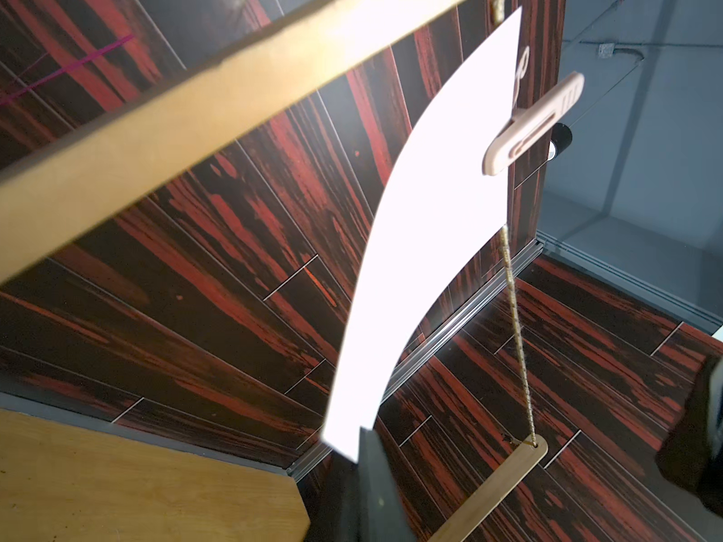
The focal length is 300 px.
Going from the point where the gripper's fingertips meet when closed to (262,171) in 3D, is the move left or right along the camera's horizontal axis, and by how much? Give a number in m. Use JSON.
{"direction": "left", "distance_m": 0.116}

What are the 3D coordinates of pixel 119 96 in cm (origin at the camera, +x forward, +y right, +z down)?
(26.3, -21.5, -14.5)

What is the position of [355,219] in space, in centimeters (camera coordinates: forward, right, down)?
(48.3, -0.9, -7.6)

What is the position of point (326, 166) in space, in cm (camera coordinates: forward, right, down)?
(40.6, -4.7, -13.1)

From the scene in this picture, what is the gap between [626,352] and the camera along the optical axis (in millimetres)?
702

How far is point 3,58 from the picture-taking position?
0.22 meters

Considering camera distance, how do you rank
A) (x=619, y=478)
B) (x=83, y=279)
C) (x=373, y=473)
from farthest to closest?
1. (x=619, y=478)
2. (x=83, y=279)
3. (x=373, y=473)

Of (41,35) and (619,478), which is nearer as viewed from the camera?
(41,35)

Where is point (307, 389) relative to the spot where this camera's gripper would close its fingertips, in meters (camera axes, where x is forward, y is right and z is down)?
(0.560, -0.116, 0.190)

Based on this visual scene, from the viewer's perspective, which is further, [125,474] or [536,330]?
[536,330]

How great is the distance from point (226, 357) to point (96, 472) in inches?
7.60

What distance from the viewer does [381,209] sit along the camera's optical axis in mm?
66

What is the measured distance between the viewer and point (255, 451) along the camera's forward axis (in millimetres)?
668

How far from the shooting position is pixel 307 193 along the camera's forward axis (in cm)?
41.2

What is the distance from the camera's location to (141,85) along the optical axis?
10.50 inches

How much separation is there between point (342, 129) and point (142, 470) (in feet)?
1.69

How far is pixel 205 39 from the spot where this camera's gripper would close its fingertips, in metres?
0.34

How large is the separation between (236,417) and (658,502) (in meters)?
0.78

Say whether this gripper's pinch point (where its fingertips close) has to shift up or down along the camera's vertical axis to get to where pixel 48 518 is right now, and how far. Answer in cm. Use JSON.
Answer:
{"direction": "down", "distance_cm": 18.0}

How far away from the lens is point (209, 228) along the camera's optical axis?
36.4cm

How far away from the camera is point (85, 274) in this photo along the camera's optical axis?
31.8 centimetres

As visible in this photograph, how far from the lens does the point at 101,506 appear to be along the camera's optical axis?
0.34 meters

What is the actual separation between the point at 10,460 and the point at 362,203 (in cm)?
48.7

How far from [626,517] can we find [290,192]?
0.79m

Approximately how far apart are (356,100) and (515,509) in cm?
75.7

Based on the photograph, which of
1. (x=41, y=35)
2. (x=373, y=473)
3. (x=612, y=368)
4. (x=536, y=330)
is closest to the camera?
(x=373, y=473)

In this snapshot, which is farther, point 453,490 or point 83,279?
point 453,490
